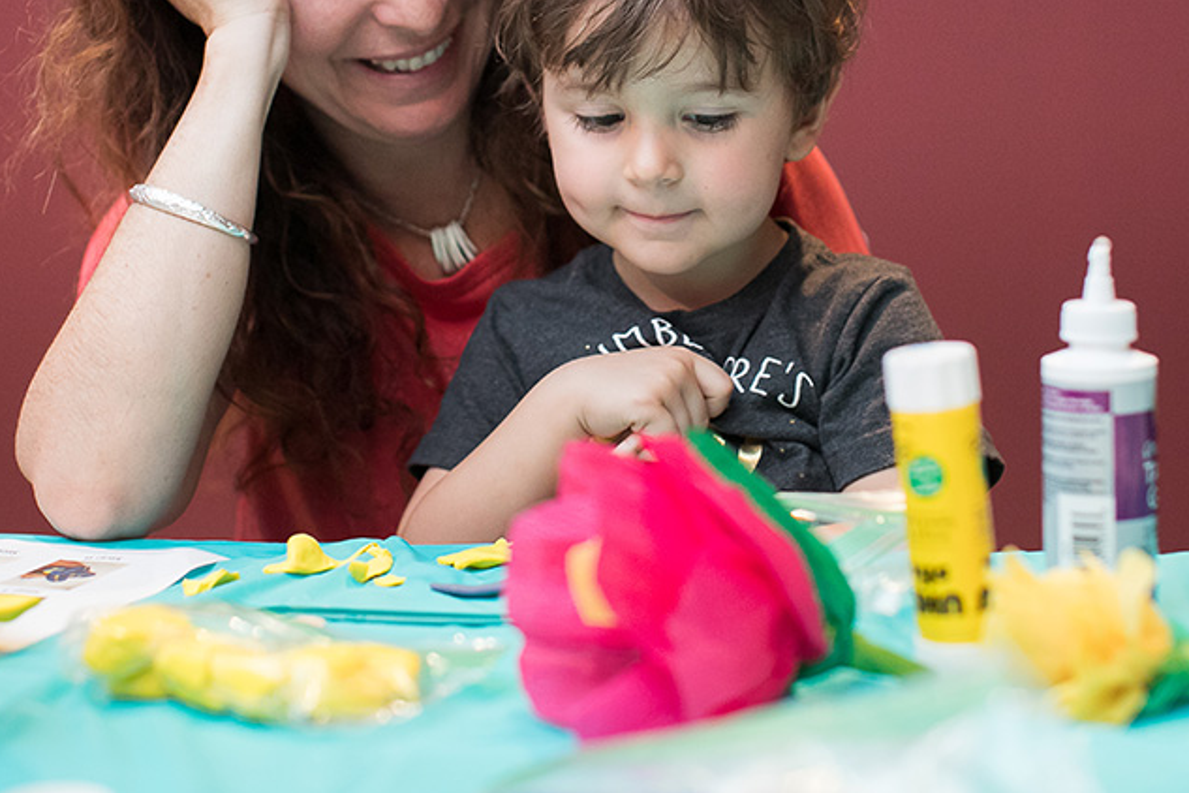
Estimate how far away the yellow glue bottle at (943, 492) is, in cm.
72.3
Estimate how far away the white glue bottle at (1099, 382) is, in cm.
76.6
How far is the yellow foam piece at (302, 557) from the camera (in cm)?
96.7
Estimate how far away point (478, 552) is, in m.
0.977
